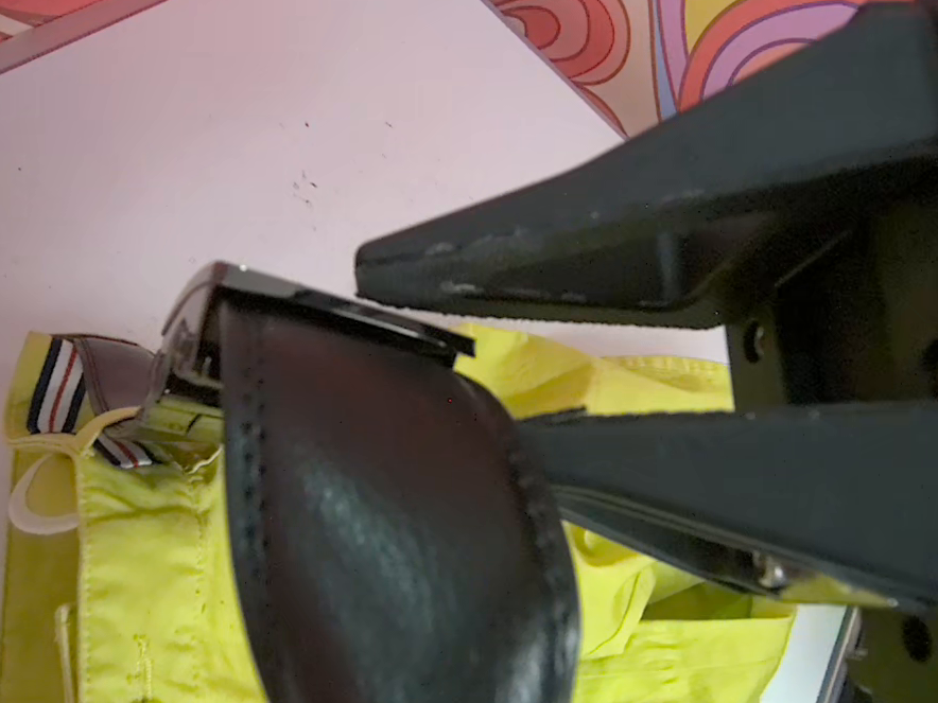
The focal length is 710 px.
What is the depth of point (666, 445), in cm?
9.0
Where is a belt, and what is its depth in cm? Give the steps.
Position in the image: (391, 629)
Edge pixels: (253, 657), (581, 626)
Size in the image = √((581 - 253)² + (657 - 626)²) = 329 px
Actual size ≈ 3.5 cm
Depth = focal length × actual size / size in the image = 710 × 3.5 / 329 = 7.6 cm
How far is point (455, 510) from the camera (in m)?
0.082
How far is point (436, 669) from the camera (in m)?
0.072
